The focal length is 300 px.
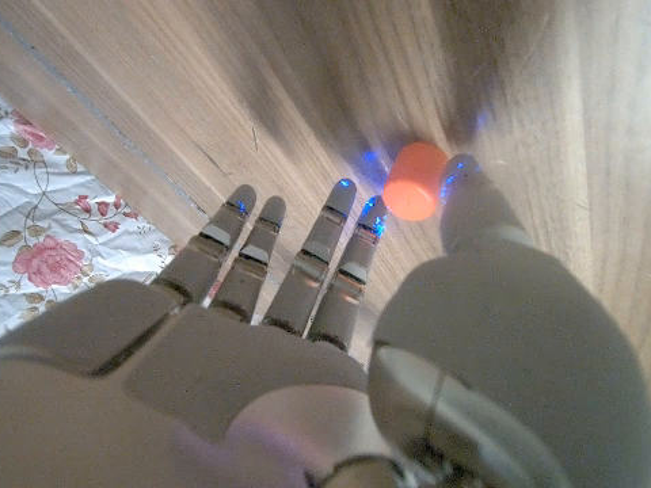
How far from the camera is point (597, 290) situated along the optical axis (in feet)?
0.544

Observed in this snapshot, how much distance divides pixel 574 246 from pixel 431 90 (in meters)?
0.098

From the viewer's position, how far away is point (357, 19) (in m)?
0.120

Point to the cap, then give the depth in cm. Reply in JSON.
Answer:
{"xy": [417, 182], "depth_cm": 13.8}

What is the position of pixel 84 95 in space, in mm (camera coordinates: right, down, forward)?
(-231, -131, 284)

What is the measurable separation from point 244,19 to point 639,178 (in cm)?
17.0

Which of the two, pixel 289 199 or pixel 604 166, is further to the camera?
pixel 289 199

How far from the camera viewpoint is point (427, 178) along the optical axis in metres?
0.138

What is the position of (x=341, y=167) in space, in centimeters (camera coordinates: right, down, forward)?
(0.9, -4.3, 18.8)

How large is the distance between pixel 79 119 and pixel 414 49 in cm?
38.7

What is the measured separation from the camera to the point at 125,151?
1.116 feet

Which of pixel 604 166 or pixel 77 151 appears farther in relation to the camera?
pixel 77 151

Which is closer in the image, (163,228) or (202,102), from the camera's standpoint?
(202,102)

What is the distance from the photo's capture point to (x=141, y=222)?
552 mm

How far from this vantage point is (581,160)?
12.1cm

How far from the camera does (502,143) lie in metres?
0.130

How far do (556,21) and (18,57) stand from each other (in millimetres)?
435

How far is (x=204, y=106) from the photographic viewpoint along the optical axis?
8.14 inches
